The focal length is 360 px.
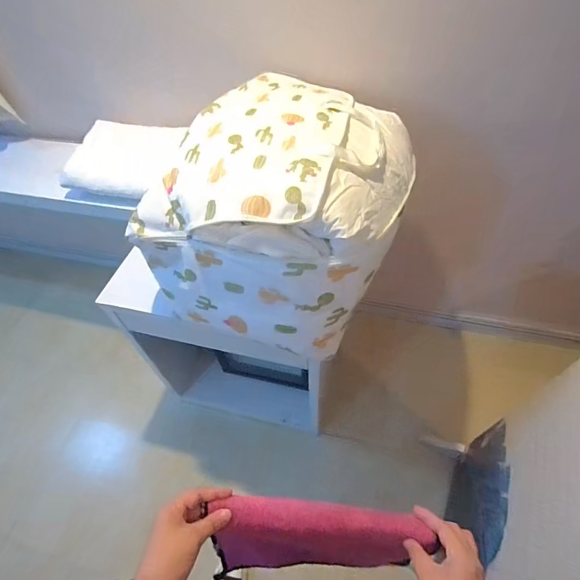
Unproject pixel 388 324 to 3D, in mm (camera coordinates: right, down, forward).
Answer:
(479, 165, 1734)

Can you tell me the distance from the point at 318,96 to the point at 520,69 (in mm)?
906

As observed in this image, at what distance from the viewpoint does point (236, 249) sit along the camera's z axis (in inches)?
25.63

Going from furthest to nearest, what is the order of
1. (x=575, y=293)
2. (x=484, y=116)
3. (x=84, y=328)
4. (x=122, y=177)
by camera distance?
(x=84, y=328), (x=484, y=116), (x=575, y=293), (x=122, y=177)

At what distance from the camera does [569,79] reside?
115.0 cm

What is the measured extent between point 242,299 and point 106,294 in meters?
0.460

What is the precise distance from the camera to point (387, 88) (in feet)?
4.914

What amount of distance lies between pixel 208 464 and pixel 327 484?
512 mm

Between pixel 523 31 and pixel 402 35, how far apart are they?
0.406m

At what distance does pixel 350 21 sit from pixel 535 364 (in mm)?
1455

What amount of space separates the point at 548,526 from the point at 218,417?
1.169m

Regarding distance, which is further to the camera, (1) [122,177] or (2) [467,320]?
(2) [467,320]

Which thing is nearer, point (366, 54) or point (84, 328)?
point (366, 54)

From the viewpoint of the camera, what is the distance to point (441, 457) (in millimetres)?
1438

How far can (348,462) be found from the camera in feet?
5.132

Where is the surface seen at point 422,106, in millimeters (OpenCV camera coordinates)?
(558, -773, 1512)

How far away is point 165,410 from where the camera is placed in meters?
1.456

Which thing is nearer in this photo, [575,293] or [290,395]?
[575,293]

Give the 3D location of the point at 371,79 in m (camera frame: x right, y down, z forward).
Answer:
(0.338, -0.873, 1.485)

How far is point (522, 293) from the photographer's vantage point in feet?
4.563

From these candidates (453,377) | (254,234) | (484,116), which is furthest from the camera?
(453,377)

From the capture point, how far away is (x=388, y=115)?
895mm

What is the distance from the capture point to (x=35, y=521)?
1334mm
